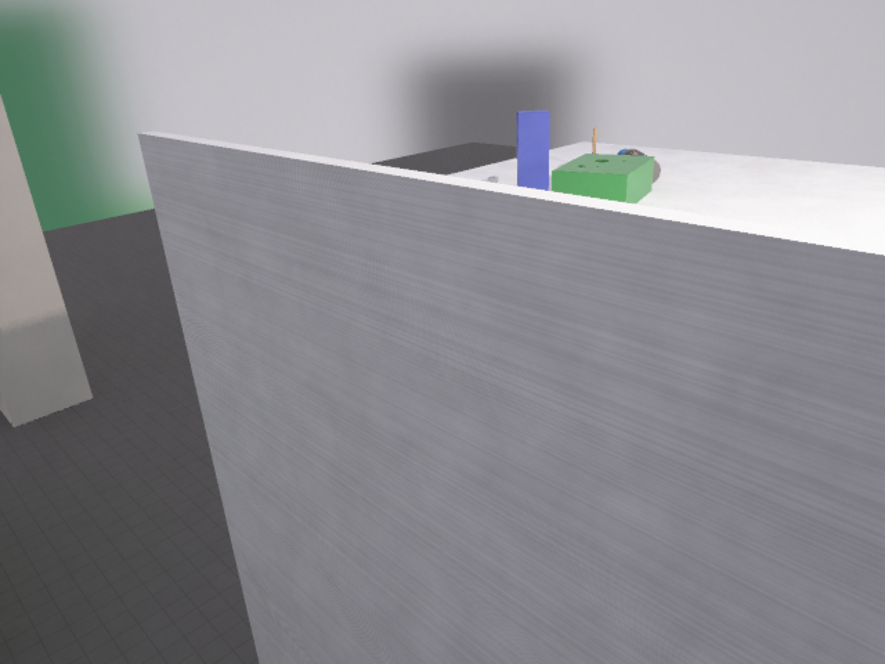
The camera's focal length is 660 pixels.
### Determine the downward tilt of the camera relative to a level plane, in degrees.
Approximately 24°.

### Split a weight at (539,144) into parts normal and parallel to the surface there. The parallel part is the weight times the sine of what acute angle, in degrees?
Approximately 90°.

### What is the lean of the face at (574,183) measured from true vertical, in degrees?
Approximately 0°.

